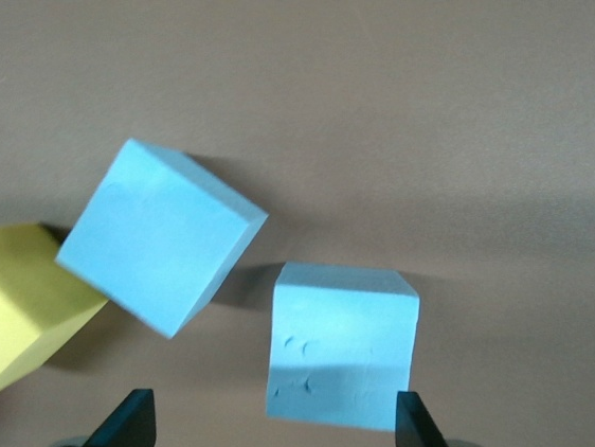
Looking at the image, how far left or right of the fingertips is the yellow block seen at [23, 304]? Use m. About 0.112 metres to the left, I think.
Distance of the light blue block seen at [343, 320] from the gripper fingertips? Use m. It measures 0.046 metres.
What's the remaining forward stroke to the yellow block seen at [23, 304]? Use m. Still 0.019 metres.
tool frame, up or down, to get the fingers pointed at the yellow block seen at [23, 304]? In the gripper frame, pointing straight at the yellow block seen at [23, 304] requires the gripper to move up.
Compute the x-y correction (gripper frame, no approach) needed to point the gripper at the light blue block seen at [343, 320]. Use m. It's 0.028 metres to the right and 0.036 metres up in the gripper's frame.
